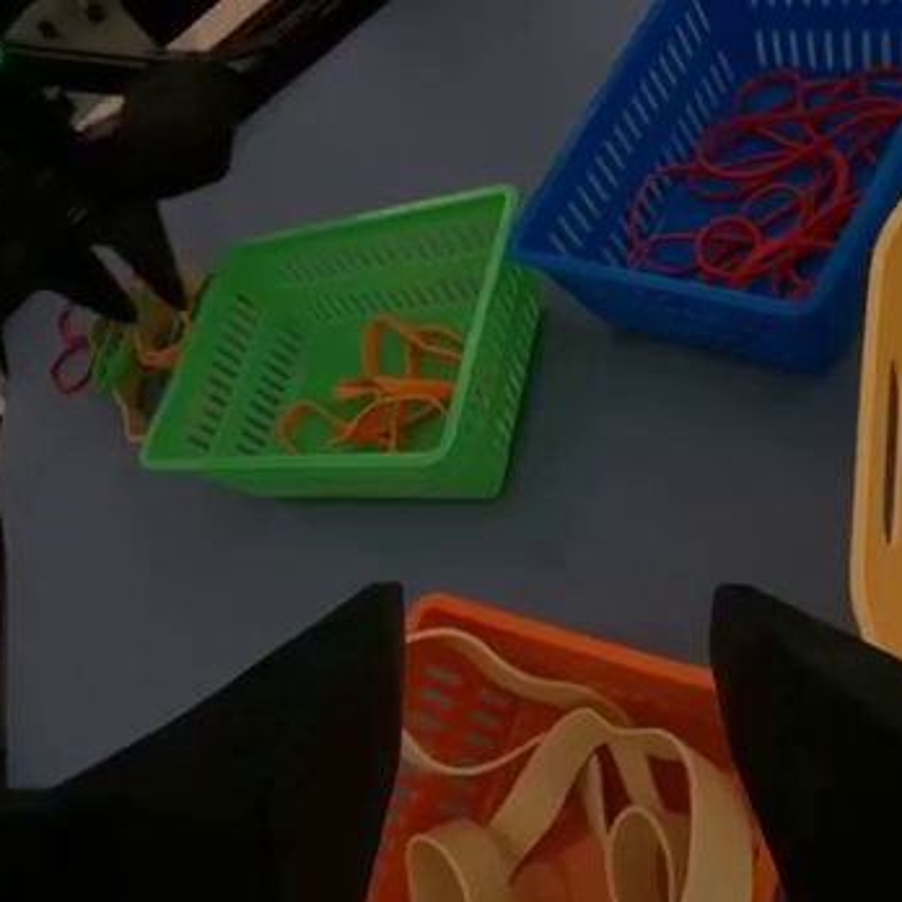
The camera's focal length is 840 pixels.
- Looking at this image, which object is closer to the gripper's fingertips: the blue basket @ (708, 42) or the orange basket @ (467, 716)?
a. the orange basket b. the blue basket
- a
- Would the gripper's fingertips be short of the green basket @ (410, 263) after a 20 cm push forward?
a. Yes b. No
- a
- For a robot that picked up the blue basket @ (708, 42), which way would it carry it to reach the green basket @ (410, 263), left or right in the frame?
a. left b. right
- a
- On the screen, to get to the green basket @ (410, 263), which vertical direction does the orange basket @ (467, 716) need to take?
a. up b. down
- a
